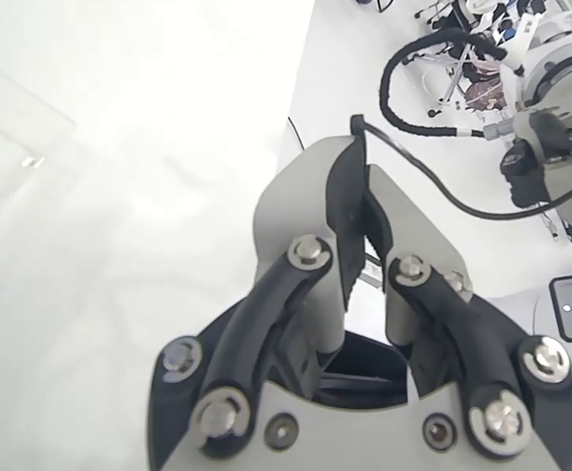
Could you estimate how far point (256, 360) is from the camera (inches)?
3.0 inches

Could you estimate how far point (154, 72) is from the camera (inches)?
12.5 inches

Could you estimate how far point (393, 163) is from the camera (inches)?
85.2 inches

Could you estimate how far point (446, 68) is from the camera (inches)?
123.7 inches

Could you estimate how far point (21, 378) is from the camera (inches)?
8.6 inches

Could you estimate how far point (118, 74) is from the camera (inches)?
11.6 inches

